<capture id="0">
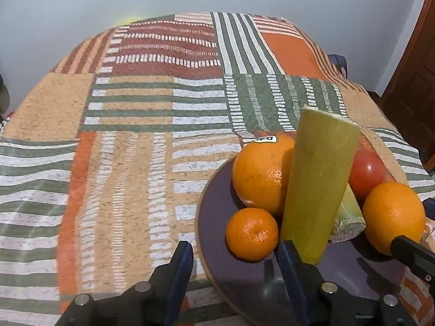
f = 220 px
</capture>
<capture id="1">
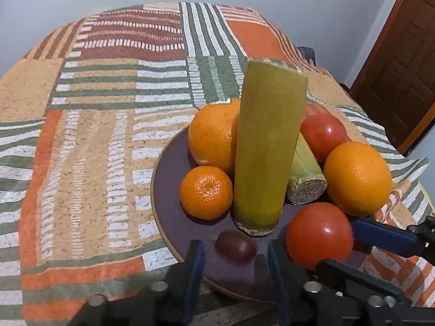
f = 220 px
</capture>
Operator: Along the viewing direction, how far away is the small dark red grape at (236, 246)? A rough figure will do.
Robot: Roughly 0.13 metres.
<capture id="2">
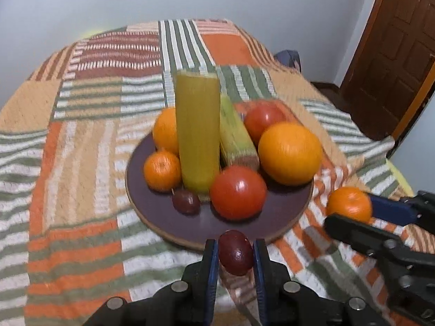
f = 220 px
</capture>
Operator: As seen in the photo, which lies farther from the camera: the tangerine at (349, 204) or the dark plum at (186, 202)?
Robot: The dark plum.
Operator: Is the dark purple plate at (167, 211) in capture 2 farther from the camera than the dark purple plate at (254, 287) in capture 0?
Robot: Yes.
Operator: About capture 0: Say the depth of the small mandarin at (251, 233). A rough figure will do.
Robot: Roughly 0.14 metres.
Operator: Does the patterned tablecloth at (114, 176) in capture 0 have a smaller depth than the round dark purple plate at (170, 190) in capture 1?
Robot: No.
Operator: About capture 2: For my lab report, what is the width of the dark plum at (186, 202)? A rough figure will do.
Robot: Roughly 0.03 metres.
